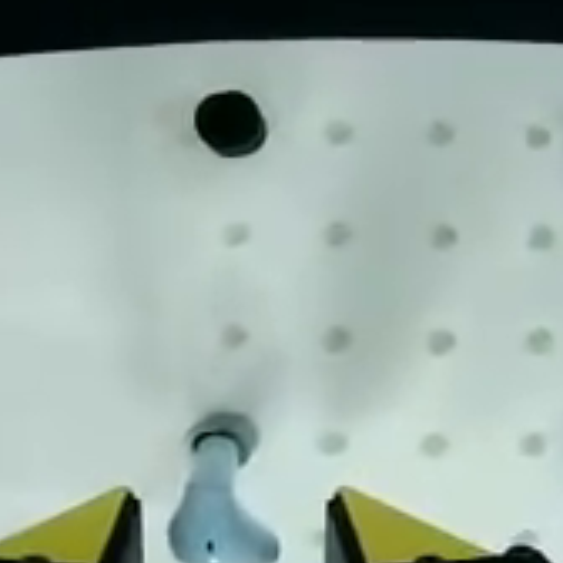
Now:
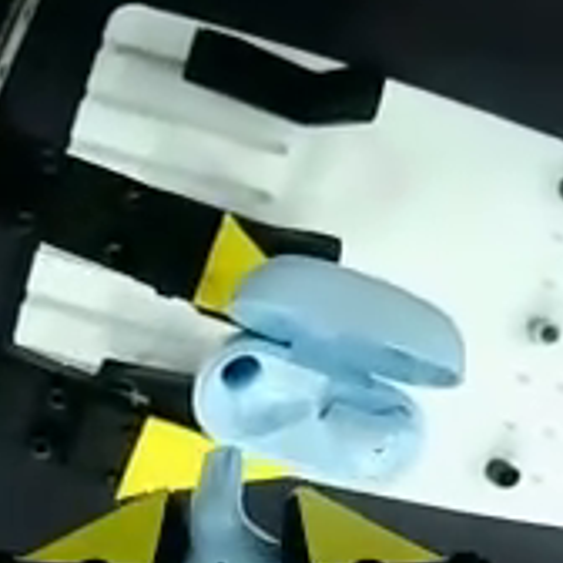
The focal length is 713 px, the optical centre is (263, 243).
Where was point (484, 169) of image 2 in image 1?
[46, 149]
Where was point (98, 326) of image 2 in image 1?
out of view
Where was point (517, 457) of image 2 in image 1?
out of view
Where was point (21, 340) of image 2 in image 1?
out of view
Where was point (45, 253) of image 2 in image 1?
out of view
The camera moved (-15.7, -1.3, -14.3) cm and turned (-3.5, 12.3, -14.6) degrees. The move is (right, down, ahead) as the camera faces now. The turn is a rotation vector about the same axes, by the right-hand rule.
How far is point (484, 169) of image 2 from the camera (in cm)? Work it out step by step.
In image 1: (46, 149)
Lens distortion: too large to triangulate
Estimated depth ≈ 27.5 cm
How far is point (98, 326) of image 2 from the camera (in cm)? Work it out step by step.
In image 1: out of view, so can't triangulate
Estimated depth ≈ 25.8 cm
